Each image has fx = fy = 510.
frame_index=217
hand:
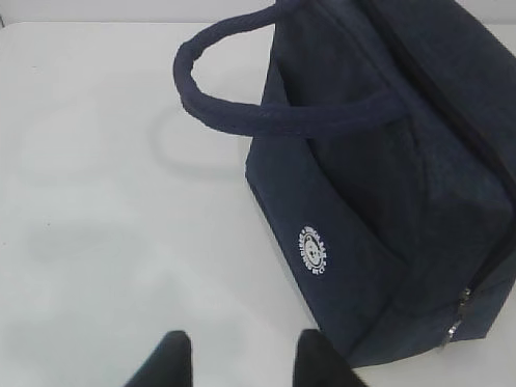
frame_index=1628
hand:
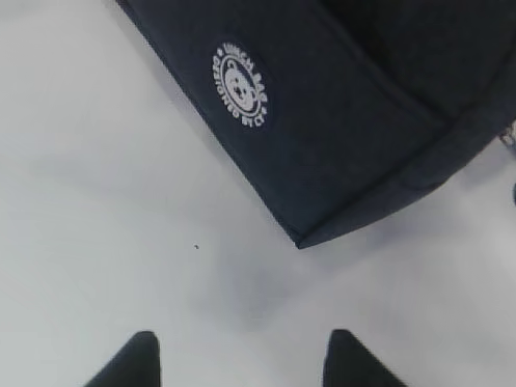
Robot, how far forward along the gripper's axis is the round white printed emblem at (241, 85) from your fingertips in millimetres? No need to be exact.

Around 99 mm.

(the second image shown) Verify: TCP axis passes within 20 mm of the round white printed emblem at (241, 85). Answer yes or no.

No.

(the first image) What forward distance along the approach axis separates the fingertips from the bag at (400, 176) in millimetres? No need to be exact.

Around 159 mm.

